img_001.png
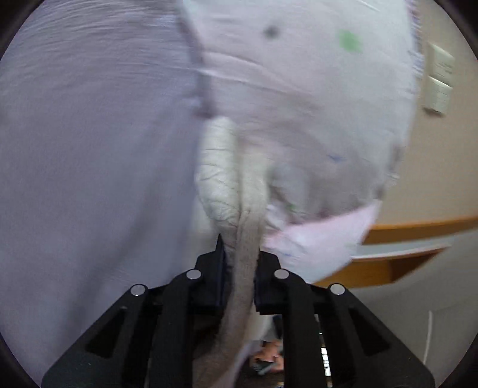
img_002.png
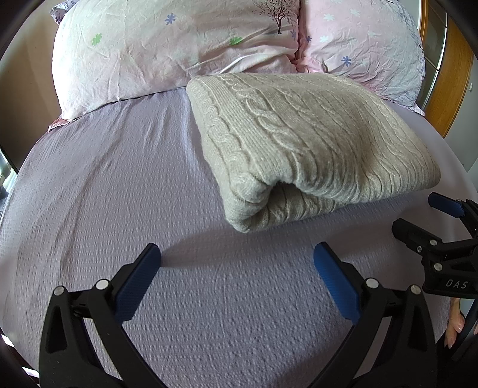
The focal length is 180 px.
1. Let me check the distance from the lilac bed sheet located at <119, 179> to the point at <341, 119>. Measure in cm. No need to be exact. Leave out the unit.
19
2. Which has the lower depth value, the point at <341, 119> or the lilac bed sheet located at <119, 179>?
point at <341, 119>
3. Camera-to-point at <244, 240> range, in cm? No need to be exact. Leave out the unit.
12
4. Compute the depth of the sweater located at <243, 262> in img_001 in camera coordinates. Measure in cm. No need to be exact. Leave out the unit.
10
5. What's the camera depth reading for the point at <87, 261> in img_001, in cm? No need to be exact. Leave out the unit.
7
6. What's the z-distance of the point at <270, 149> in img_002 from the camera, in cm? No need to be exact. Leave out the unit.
8
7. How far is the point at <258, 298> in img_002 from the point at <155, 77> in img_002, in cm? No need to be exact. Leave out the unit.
32
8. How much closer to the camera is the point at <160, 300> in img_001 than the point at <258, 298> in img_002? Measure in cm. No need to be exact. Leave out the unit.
3
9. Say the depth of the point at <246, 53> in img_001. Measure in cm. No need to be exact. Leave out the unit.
12
